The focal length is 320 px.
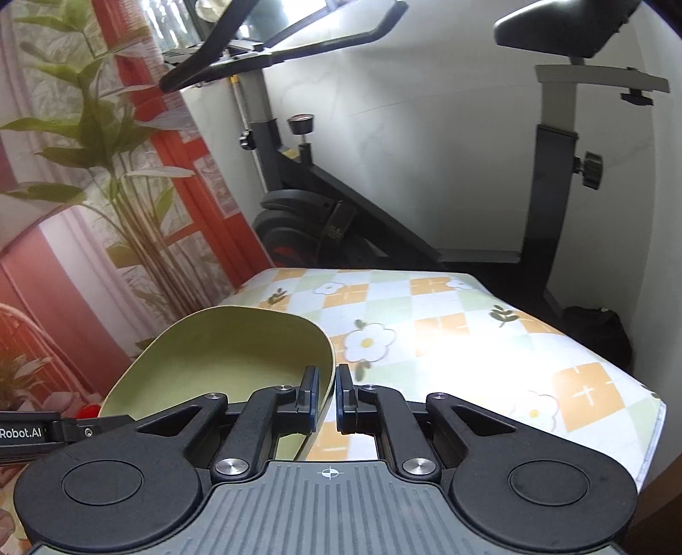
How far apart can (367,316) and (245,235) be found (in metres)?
0.435

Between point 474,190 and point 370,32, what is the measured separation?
46.2cm

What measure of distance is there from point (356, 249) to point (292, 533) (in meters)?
0.671

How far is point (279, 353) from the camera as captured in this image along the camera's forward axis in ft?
0.629

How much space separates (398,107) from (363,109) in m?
0.106

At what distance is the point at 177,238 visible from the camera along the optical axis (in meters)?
0.603

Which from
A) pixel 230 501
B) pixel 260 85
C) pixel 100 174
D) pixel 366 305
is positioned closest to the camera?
pixel 230 501

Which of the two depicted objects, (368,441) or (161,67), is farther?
(161,67)

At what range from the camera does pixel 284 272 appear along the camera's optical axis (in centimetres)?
54.8

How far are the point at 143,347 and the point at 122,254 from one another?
0.200m

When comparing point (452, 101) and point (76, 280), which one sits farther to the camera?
point (452, 101)

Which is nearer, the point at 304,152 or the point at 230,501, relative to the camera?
the point at 230,501

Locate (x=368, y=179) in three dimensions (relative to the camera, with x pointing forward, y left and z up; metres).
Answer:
(0.894, -0.123, 0.352)

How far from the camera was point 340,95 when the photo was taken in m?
0.759

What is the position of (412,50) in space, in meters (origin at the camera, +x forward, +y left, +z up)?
(0.560, -0.201, 0.579)

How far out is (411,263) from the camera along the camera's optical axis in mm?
621

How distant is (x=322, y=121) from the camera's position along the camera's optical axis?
84.9 cm

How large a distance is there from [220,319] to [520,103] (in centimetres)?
72.5

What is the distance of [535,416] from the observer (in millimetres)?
180

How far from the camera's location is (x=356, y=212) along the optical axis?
63.2 centimetres

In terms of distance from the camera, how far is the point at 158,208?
565 millimetres

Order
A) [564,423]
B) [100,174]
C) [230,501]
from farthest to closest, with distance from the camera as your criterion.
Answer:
[100,174] → [564,423] → [230,501]

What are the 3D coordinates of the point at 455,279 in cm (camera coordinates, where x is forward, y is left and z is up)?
(39.3, -16.8, 2.4)
